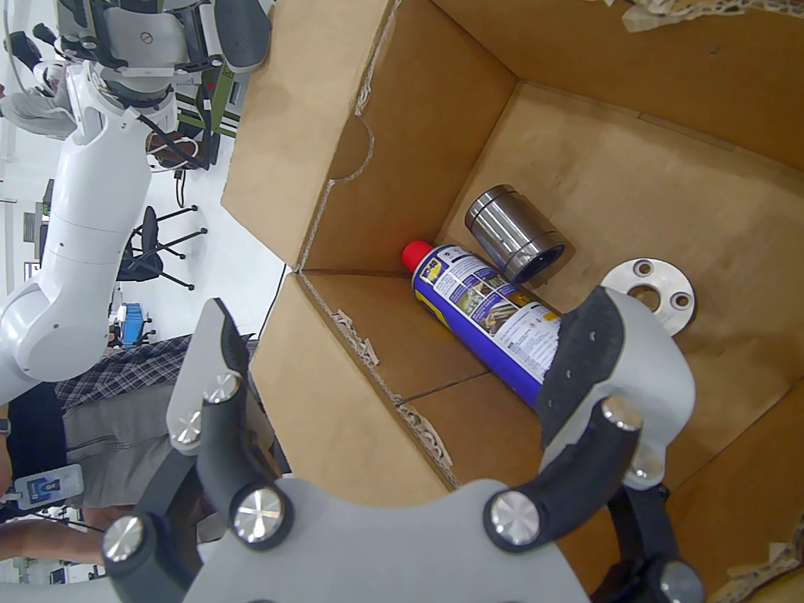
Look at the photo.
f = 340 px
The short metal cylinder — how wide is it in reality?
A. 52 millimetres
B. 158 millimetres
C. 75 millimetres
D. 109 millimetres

A.

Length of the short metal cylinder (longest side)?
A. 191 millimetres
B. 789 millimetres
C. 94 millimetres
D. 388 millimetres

C.

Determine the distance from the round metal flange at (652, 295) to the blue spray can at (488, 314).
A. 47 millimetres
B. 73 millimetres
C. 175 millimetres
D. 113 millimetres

D.

